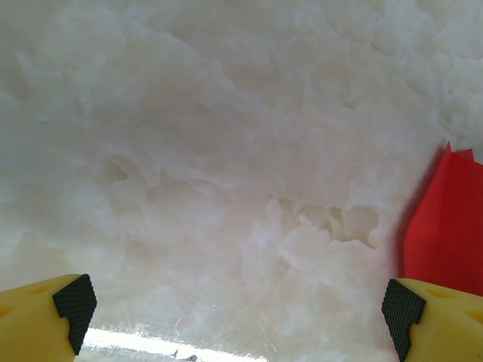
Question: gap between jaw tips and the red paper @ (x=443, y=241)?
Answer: I'd put it at 18.8cm.

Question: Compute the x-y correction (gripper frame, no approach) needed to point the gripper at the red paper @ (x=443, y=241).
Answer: Go 14.7cm to the right and 5.8cm down.

